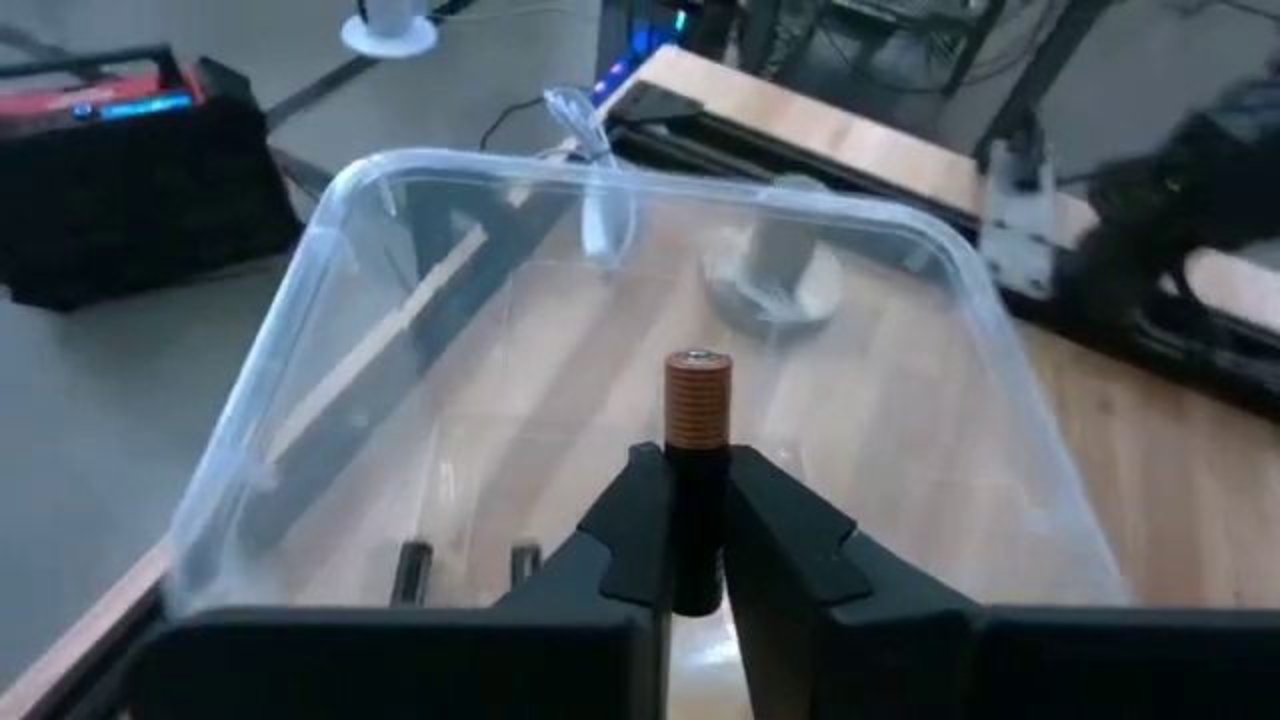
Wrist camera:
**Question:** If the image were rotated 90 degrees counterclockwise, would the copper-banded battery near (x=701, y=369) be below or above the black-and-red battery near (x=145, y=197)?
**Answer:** Above

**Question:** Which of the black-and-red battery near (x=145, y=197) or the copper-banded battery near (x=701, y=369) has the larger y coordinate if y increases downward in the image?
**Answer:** The copper-banded battery

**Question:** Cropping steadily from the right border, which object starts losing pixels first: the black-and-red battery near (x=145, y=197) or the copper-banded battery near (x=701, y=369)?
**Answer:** The copper-banded battery

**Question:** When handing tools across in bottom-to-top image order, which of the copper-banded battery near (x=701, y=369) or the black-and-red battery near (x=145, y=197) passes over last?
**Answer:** The black-and-red battery

